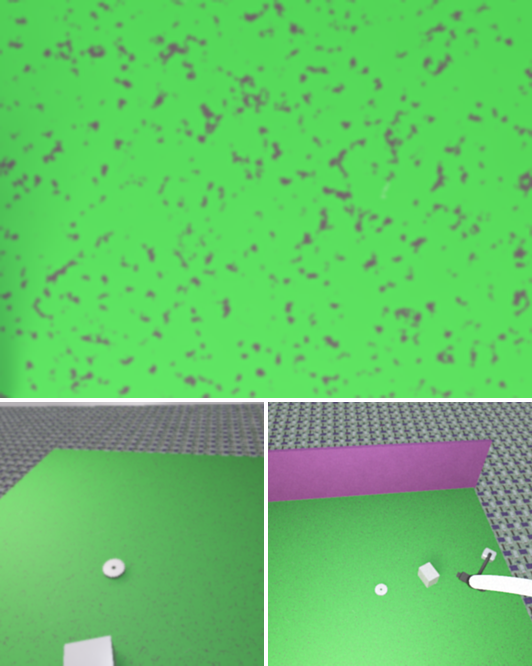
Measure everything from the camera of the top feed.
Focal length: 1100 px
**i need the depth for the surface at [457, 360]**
The depth is 31.3cm.

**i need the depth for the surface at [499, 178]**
The depth is 31.9cm.

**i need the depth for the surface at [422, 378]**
The depth is 31.4cm.

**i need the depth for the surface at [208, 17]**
The depth is 34.4cm.

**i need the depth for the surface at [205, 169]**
The depth is 33.6cm.

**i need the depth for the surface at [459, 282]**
The depth is 31.6cm.

